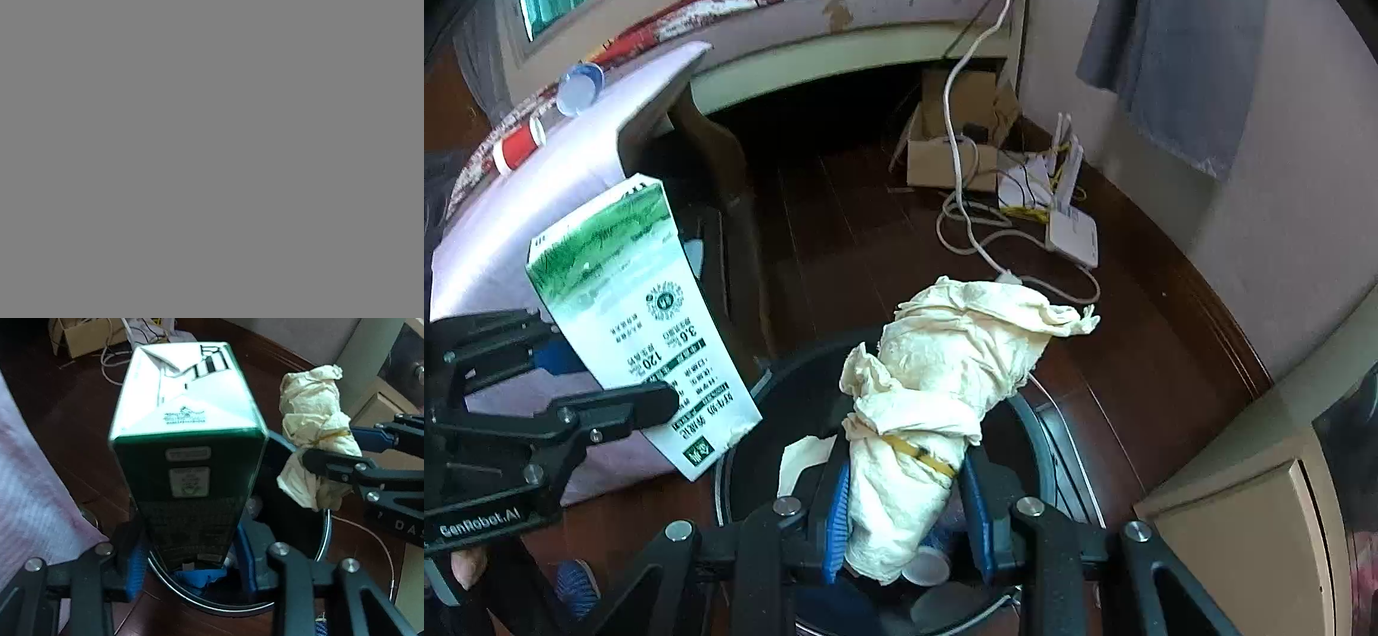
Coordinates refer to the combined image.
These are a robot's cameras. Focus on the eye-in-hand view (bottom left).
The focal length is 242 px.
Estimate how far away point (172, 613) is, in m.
0.38
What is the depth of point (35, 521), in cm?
16.7
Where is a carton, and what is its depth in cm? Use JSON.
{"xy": [188, 426], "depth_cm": 5.7}
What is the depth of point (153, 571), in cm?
20.8
